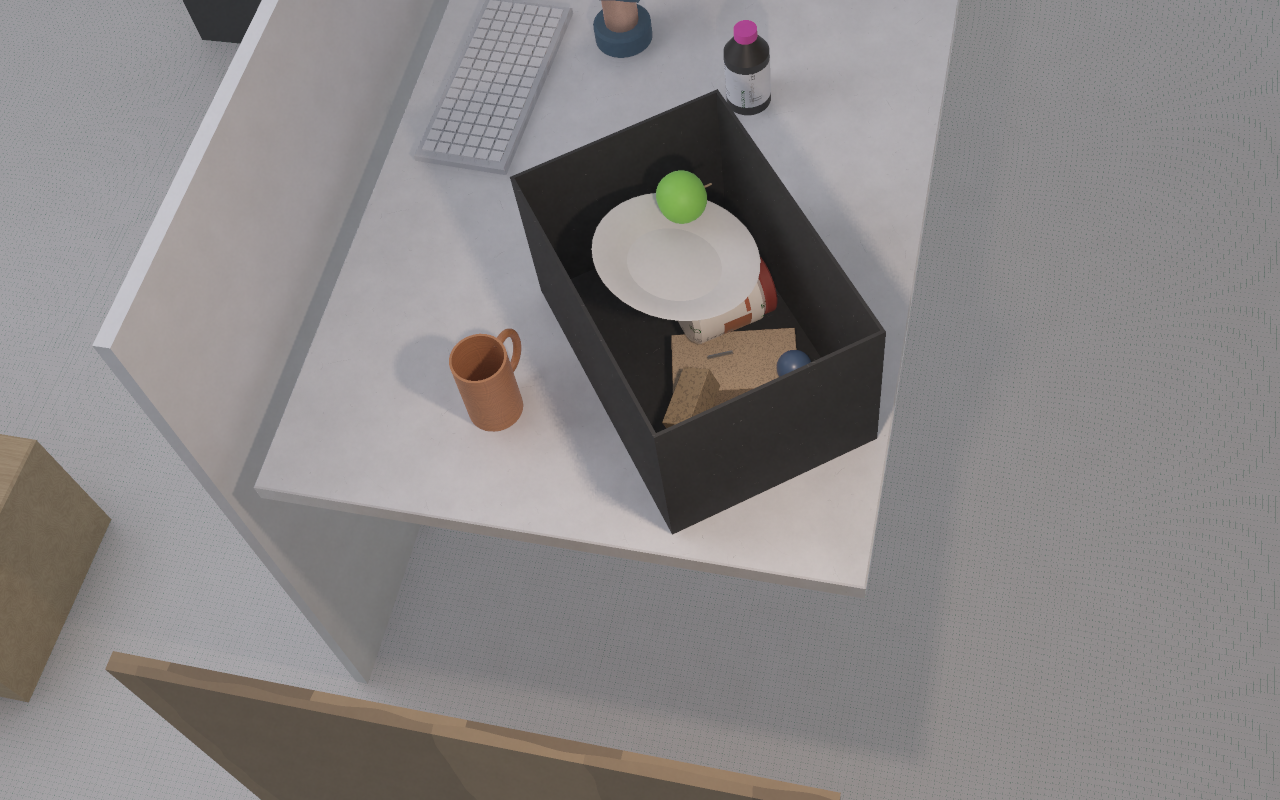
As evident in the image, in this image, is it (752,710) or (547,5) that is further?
(752,710)

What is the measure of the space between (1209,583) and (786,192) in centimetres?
109.5

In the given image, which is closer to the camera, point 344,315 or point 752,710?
point 344,315

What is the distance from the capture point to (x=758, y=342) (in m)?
1.64

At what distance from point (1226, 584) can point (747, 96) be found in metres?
1.07

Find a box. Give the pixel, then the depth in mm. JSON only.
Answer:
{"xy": [691, 395], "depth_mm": 1570}

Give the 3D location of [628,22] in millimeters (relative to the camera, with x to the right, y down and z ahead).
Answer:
(-16, -513, 1935)

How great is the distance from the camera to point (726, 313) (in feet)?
5.25

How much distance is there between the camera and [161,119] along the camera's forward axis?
2.93 metres

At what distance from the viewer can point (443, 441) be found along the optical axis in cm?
168.0

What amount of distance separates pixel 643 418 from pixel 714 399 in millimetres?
203

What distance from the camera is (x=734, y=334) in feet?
5.42

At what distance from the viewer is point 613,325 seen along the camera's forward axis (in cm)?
173.7

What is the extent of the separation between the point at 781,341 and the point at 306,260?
62.7cm

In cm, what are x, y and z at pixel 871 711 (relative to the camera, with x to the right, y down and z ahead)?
(34.9, 46.9, 214.3)

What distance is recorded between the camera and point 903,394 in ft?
7.94

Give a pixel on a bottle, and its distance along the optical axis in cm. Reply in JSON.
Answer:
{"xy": [747, 70], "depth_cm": 182.1}

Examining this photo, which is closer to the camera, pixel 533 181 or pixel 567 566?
pixel 533 181

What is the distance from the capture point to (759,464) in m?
1.54
